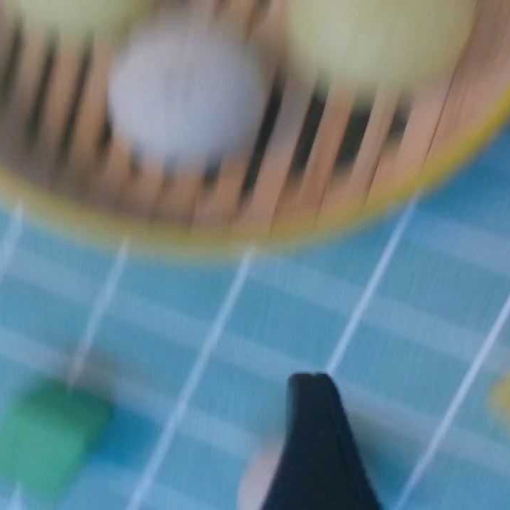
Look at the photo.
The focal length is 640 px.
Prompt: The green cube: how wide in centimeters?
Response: 3.4

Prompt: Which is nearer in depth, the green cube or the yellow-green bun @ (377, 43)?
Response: yellow-green bun

